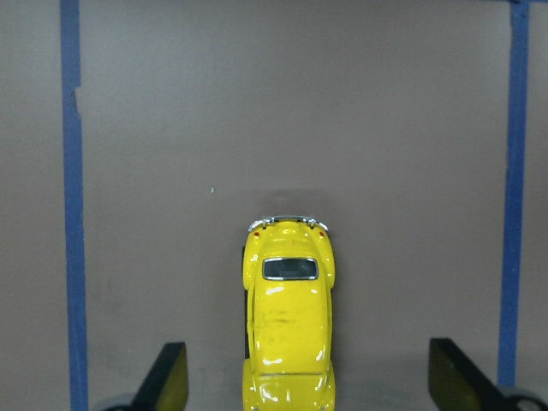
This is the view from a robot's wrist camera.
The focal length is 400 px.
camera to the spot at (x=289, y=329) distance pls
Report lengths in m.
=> 0.180 m
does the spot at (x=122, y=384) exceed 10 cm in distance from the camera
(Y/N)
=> Y
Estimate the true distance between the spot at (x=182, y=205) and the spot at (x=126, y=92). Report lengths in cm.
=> 6.7 cm
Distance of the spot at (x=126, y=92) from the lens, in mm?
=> 213 mm
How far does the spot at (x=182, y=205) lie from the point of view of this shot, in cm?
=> 21.7 cm
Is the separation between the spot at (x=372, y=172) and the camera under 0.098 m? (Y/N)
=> N
